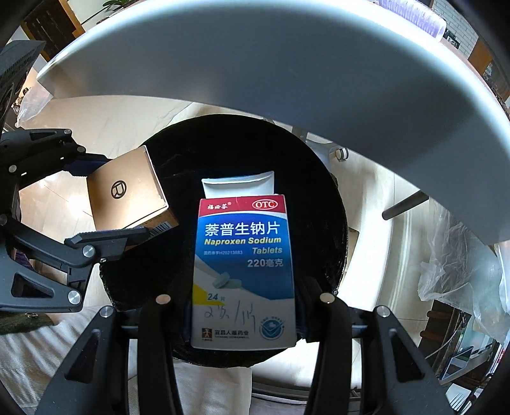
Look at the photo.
### Before I pick it up, is the naproxen tablet box at pixel <243, 281> wider than 1 inch?
Yep

### Say how far the round black bin at pixel <192, 150> is from the naproxen tablet box at pixel <243, 281>. Reply in plain English.
distance from the round black bin at pixel <192, 150> to the naproxen tablet box at pixel <243, 281> is roughly 5.3 inches

### Which is at less depth: the round black bin at pixel <192, 150> or the naproxen tablet box at pixel <243, 281>? Reply in plain English.
Depth-wise, of the round black bin at pixel <192, 150> and the naproxen tablet box at pixel <243, 281>, the nearer is the naproxen tablet box.

